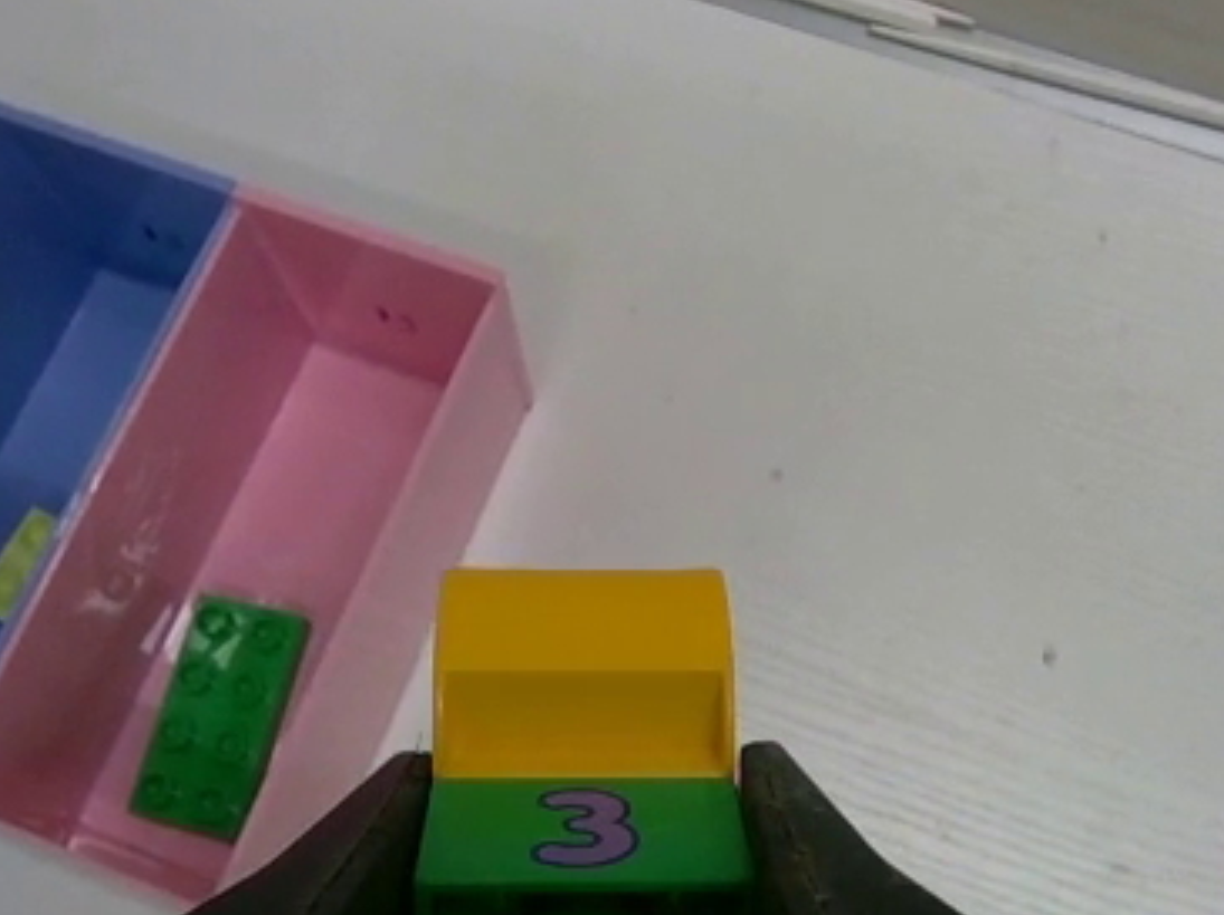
Query: Which way in the image would the yellow-orange block at pixel column 571, row 672 need to slide to cover the dark green lego at pixel column 243, row 648, right or left?
Result: Left
Query: If this photo were printed across a two-page spread, which page would the pink bin at pixel column 316, row 430 be on, right or left?
Result: Left
Query: Drag the dark green lego at pixel column 243, row 648 horizontally toward the nearest side edge of the frame. Which of its sides is at the front, left or right?
Result: Left
Query: Which way should the camera pan to push the pink bin at pixel column 316, row 430 further from the centre of the view, right or left?
Result: Right
